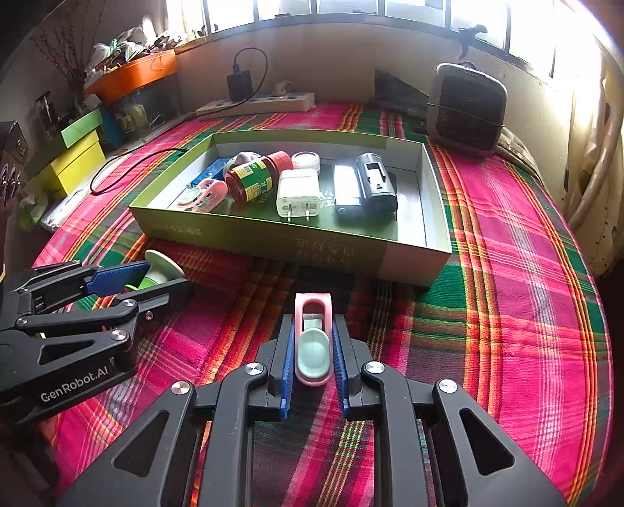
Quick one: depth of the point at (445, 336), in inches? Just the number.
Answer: 4.7
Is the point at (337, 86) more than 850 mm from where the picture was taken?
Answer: No.
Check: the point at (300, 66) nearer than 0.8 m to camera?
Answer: Yes.
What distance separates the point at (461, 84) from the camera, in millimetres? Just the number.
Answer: 206
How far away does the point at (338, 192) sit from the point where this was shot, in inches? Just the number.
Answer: 7.4
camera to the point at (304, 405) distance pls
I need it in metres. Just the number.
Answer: 0.104
